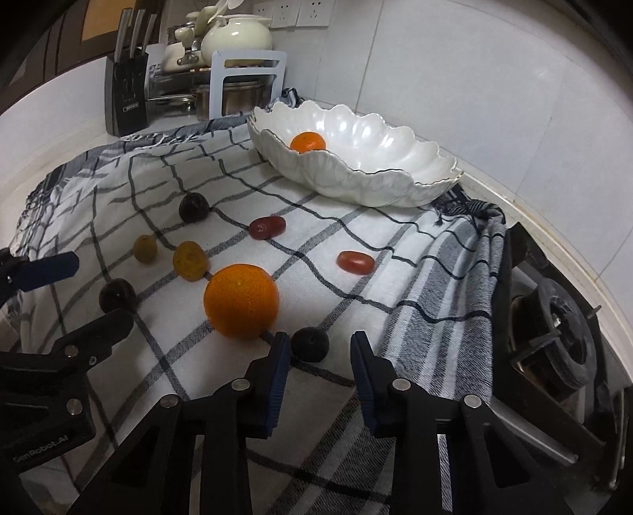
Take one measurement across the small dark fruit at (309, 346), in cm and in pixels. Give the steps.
Real span: about 2.1 cm
Edges: (309, 326), (309, 363)
Apparent span = 363 - 326 = 37 px
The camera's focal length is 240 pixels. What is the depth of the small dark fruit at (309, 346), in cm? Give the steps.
Depth = focal length * real span / apparent span = 240 * 2.1 / 37 = 13.6 cm
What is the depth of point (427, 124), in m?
0.34
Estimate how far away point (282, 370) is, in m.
0.09
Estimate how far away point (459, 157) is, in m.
0.34
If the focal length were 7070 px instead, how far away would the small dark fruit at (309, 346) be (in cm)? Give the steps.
Depth = focal length * real span / apparent span = 7070 * 2.1 / 37 = 401.3 cm
